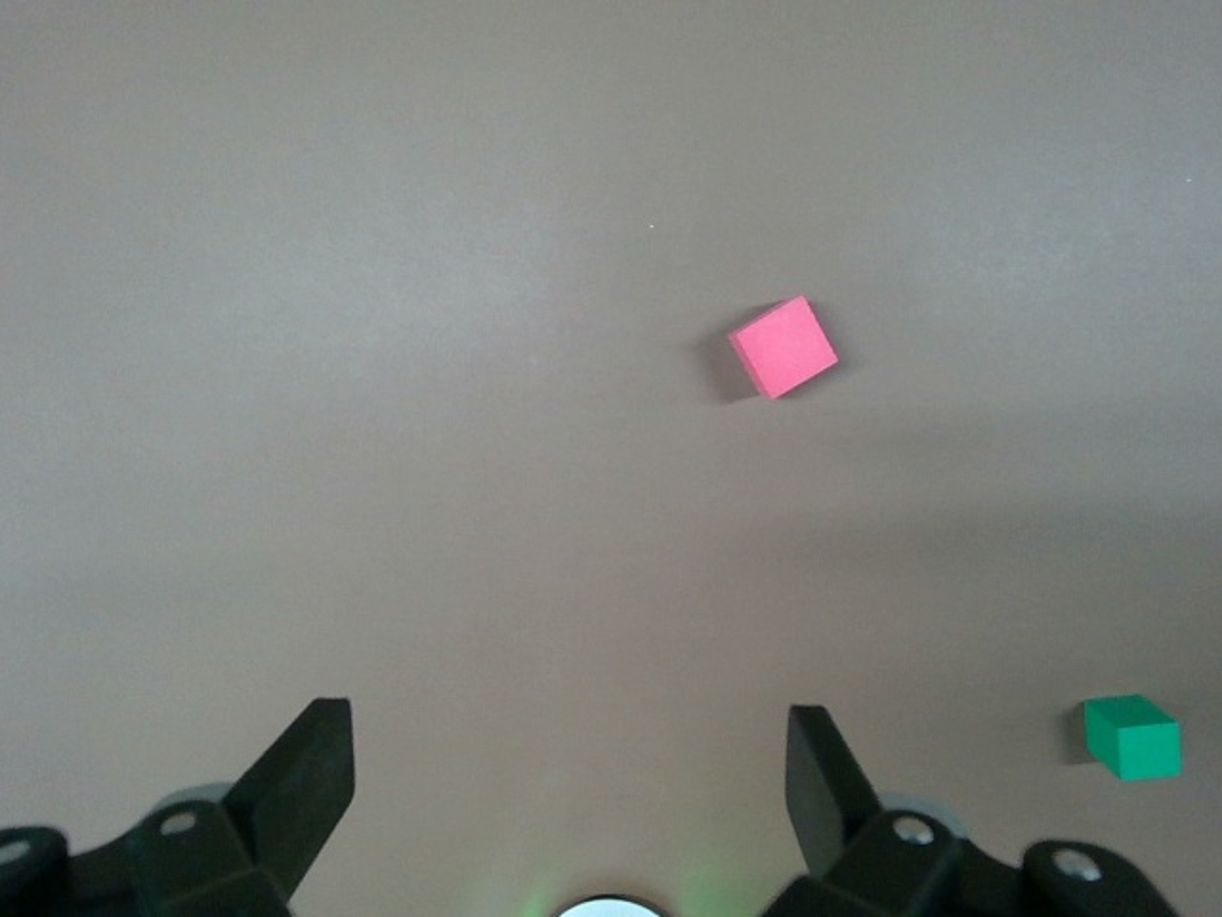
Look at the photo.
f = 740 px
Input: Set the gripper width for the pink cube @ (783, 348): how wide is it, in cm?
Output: 6.4 centimeters.
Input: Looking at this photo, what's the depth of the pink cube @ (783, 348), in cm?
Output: 57.2 centimeters.
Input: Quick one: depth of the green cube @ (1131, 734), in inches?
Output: 24.3 inches.
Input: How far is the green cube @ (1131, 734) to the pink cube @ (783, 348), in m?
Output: 0.442 meters.
